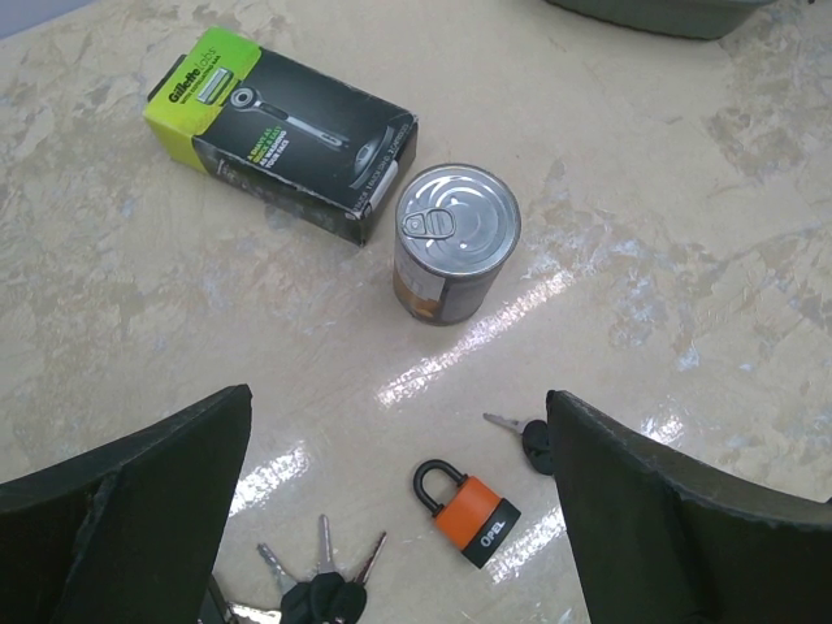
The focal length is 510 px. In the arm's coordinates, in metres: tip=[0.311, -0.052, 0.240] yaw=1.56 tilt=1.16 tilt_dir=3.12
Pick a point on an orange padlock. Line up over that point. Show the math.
Orange padlock: at (477, 519)
Where the gripper would land: (399, 450)
Error right in the image: about 0.051 m
Error up in the image: about -0.044 m
Image right, in the arm's axes = (cos(yaw), sin(yaw)) = (cos(1.56), sin(1.56)) = (0.011, 1.000)
Image up, in the arm's axes = (-sin(yaw), cos(yaw)) = (-1.000, 0.011)
Move = error right * image right + error up * image up = 0.051 * (0.011, 1.000) + (-0.044) * (-1.000, 0.011) = (0.045, 0.051) m
Goal = tip + move = (0.311, -0.052) + (0.045, 0.051) = (0.356, -0.001) m
Distance to move = sqrt(0.045^2 + 0.051^2) = 0.068 m
Already lined up (within 0.02 m)? 0.068 >= 0.02, so no
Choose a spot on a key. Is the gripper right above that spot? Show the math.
Key: at (533, 432)
Where the gripper would land: (399, 450)
Error right in the image: about 0.095 m
Error up in the image: about 0.012 m
Image right, in the arm's axes = (cos(yaw), sin(yaw)) = (cos(1.56), sin(1.56)) = (0.011, 1.000)
Image up, in the arm's axes = (-sin(yaw), cos(yaw)) = (-1.000, 0.011)
Move = error right * image right + error up * image up = 0.095 * (0.011, 1.000) + 0.012 * (-1.000, 0.011) = (-0.011, 0.095) m
Goal = tip + move = (0.311, -0.052) + (-0.011, 0.095) = (0.300, 0.043) m
Distance to move = sqrt((-0.011)^2 + 0.095^2) = 0.096 m
Lined up (within 0.02 m)? 0.096 >= 0.02, so no
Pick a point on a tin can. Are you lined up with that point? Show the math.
Tin can: at (458, 213)
Where the gripper would land: (399, 450)
Error right in the image: about 0.033 m
Error up in the image: about 0.130 m
Image right, in the arm's axes = (cos(yaw), sin(yaw)) = (cos(1.56), sin(1.56)) = (0.011, 1.000)
Image up, in the arm's axes = (-sin(yaw), cos(yaw)) = (-1.000, 0.011)
Move = error right * image right + error up * image up = 0.033 * (0.011, 1.000) + 0.130 * (-1.000, 0.011) = (-0.130, 0.034) m
Goal = tip + move = (0.311, -0.052) + (-0.130, 0.034) = (0.181, -0.018) m
Distance to move = sqrt((-0.130)^2 + 0.034^2) = 0.134 m
Lined up (within 0.02 m)? 0.134 >= 0.02, so no
